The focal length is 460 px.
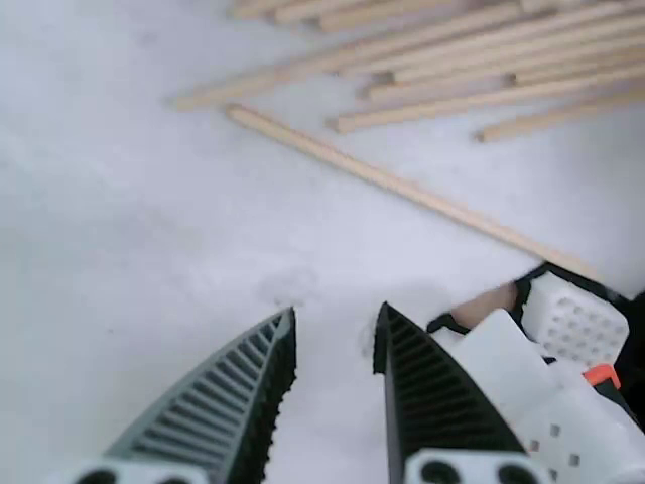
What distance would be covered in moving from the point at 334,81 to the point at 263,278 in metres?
0.10

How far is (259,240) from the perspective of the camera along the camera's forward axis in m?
0.21

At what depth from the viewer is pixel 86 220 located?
19.8 centimetres

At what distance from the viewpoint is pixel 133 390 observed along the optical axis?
252 mm

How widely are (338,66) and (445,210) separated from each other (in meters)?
0.09

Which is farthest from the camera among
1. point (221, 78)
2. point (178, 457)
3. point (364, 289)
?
point (364, 289)

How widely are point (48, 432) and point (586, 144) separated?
318 millimetres

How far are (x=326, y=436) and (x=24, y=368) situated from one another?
0.574 feet

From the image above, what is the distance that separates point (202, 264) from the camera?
0.22m

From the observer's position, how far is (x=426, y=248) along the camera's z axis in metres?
0.23

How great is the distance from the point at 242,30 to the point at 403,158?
8.5cm

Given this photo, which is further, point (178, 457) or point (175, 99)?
point (175, 99)

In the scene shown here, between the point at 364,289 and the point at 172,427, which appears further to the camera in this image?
the point at 364,289

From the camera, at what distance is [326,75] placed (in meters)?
0.18

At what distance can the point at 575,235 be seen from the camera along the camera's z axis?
24.1cm

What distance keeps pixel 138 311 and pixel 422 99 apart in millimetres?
165

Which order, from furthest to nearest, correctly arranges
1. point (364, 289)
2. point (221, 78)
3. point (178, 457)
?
1. point (364, 289)
2. point (221, 78)
3. point (178, 457)

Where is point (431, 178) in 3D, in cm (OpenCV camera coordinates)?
(5.5, -2.6, 20.9)

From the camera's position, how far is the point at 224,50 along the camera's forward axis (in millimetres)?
171

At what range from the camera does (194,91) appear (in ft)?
0.58

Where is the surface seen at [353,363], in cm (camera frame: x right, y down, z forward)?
(2.4, 7.4, 26.7)

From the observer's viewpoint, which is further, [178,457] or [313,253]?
[313,253]

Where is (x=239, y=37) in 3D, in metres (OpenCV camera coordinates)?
(-0.027, -0.073, 0.169)
